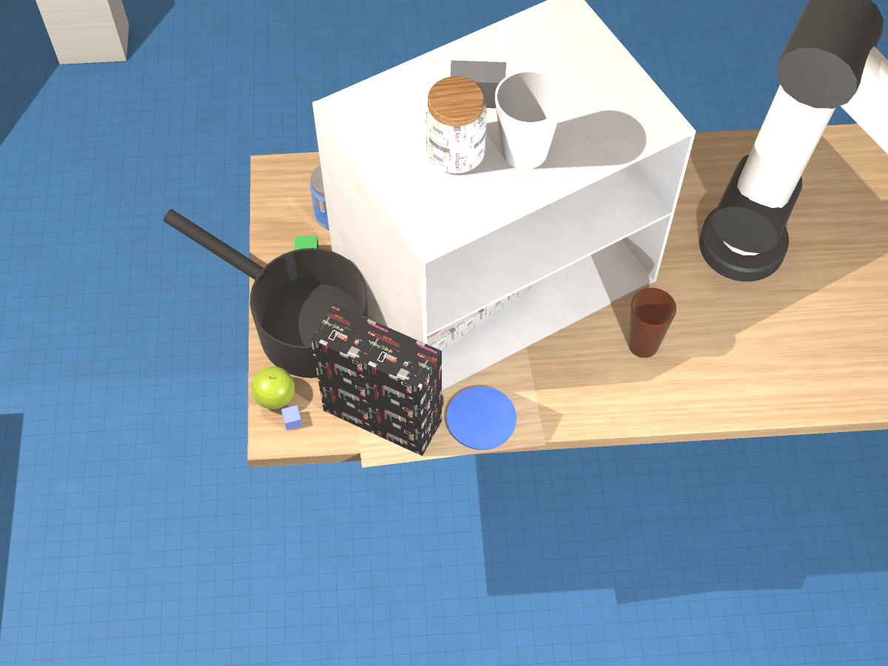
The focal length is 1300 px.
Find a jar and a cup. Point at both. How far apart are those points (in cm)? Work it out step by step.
Jar: pixel (456, 124), depth ≈ 157.1 cm
Cup: pixel (527, 106), depth ≈ 164.8 cm
Gap in the image plane ≈ 9.8 cm
Depth gap = 164.8 − 157.1 = 7.7 cm
Distance = √(gap in the image plane² + depth gap²) = √(9.8² + 7.7²) = 12.5 cm
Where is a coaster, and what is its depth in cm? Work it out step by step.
Position in the image: (481, 417)
Opposite edges: (447, 418), (516, 418)
Size in the image = 516 − 447 = 69 px
Actual size ≈ 10.0 cm
Distance from the camera = focal length × actual size ÷ size in the image = 1300 × 10.0 ÷ 69 = 188.4 cm
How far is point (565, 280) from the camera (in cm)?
200.3
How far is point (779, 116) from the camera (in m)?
1.726
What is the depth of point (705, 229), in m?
2.015
